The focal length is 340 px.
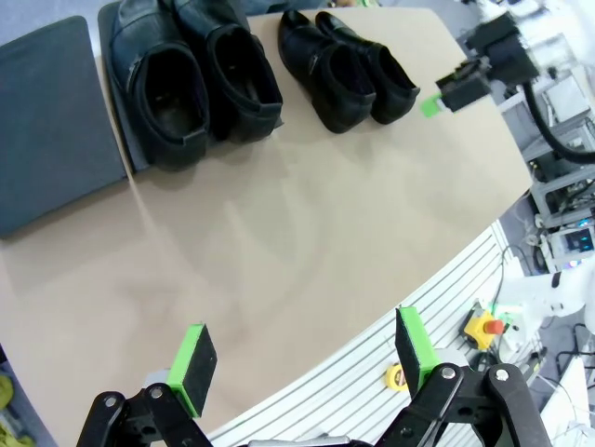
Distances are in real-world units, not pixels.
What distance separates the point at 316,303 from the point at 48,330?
38.9 centimetres

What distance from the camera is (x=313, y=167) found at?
1.772 feet

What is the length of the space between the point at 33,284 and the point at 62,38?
12.96 inches

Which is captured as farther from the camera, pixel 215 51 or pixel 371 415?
pixel 371 415

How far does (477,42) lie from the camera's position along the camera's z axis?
32.2cm

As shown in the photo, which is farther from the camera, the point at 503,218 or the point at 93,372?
the point at 503,218

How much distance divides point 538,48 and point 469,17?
3.21 m

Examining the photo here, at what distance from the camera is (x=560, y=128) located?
6.954 feet

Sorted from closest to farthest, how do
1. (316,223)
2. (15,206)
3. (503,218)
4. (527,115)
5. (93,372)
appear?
(15,206), (93,372), (316,223), (503,218), (527,115)

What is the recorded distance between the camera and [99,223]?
401 mm

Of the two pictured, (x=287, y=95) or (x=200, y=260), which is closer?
(x=200, y=260)

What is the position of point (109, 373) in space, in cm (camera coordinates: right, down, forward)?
(-25.2, 19.1, 36.5)

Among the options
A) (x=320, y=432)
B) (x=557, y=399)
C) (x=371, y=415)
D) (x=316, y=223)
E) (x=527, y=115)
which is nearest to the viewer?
(x=316, y=223)

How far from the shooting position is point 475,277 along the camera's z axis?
812 mm

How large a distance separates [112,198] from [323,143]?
1.134 ft

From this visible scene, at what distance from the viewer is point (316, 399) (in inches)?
23.66

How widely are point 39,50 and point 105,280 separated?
325 millimetres

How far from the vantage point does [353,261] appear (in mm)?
532

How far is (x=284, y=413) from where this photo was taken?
573 millimetres

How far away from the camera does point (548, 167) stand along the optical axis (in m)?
2.09

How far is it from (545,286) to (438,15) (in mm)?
2579

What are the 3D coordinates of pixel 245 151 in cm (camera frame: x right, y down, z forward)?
(-8.3, -11.8, 50.2)

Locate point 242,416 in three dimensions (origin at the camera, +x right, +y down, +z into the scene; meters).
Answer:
(-0.106, 0.344, 0.545)
